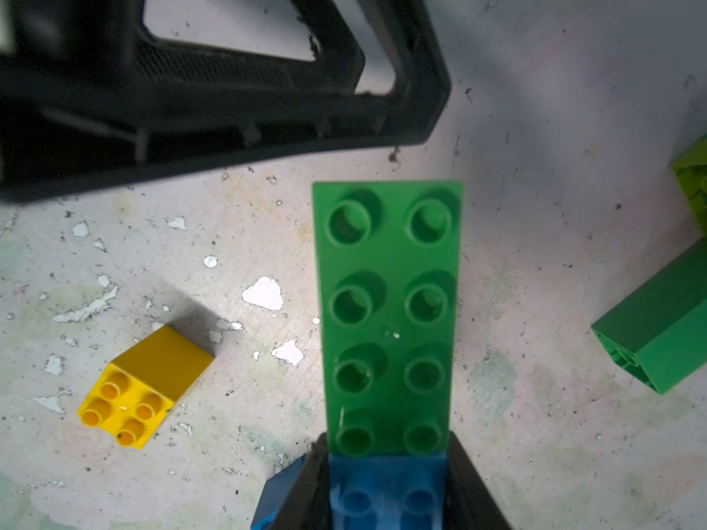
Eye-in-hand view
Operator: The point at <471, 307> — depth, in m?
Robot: 0.170 m.
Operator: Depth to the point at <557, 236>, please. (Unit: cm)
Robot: 16.0 cm.
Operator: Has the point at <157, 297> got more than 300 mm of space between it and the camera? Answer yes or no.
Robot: No.
